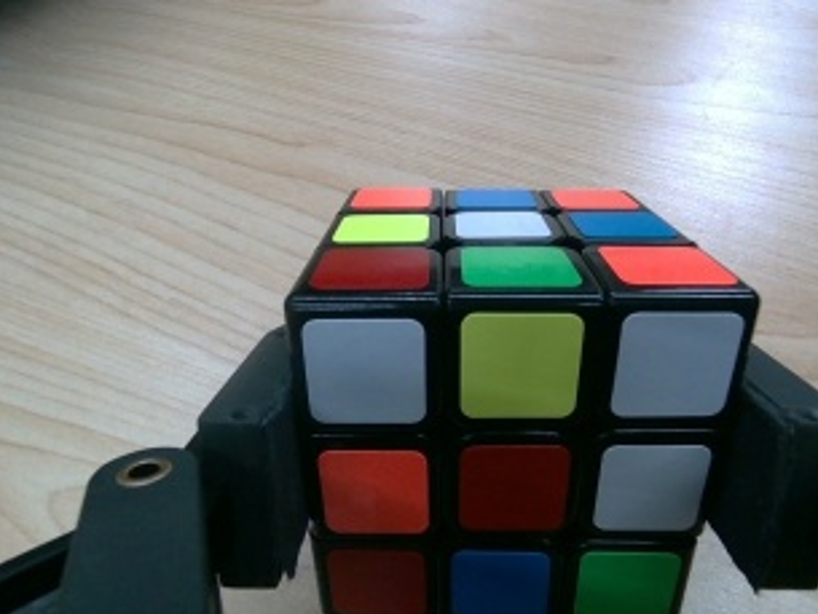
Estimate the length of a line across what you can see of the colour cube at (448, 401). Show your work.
Actual span ~ 5.4 cm
Edges: (295, 397), (727, 411)
Span in pixels = sqrt((727 - 295)**2 + (411 - 397)**2) = 432 px
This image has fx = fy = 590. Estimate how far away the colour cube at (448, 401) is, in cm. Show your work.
Depth = focal length * actual span / span in pixels = 590 * 5.4 / 432 = 7.4 cm
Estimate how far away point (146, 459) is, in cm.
6.5
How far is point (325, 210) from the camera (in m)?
0.183
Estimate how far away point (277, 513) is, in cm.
6.8
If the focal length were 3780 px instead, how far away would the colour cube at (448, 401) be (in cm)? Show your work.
Depth = focal length * actual span / span in pixels = 3780 * 5.4 / 432 = 47.2 cm
